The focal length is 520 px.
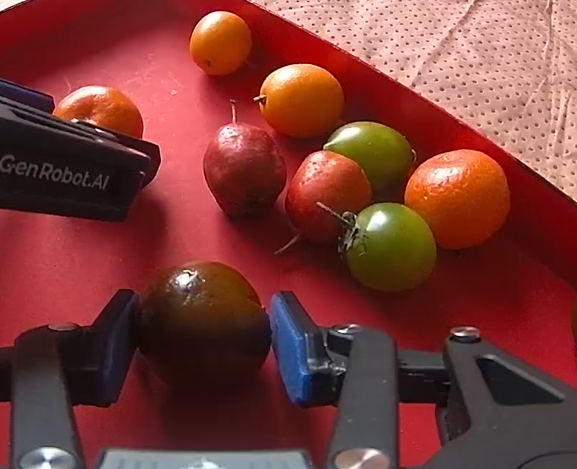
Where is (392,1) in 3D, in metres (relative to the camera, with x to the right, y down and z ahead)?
(0.072, -0.149, 0.321)

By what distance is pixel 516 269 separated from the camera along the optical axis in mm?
201

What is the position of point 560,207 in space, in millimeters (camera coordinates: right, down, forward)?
(108, -8, 190)

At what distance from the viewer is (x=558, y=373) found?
177 millimetres

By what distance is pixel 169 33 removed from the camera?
0.911ft

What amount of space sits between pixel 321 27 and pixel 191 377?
0.233 metres

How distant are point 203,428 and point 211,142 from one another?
0.338 ft

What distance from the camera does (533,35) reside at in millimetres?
302

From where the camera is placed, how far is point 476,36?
0.975 feet

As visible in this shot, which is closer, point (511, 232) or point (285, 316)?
point (285, 316)

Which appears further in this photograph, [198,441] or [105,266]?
[105,266]

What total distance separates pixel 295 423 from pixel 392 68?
0.196m

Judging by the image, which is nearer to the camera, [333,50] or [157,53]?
[333,50]

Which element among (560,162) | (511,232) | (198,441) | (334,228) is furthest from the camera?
(560,162)

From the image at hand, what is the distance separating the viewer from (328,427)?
161 millimetres

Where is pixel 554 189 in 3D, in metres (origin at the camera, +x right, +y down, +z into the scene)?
(0.105, -0.015, 0.189)

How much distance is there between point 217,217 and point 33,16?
0.526ft

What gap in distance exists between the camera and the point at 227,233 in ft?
0.663

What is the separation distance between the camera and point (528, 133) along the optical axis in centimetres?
25.4

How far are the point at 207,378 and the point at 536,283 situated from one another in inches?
5.47

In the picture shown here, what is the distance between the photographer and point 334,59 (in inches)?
9.07

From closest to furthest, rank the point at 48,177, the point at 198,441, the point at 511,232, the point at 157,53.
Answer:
the point at 48,177 → the point at 198,441 → the point at 511,232 → the point at 157,53

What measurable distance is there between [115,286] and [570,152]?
225 millimetres
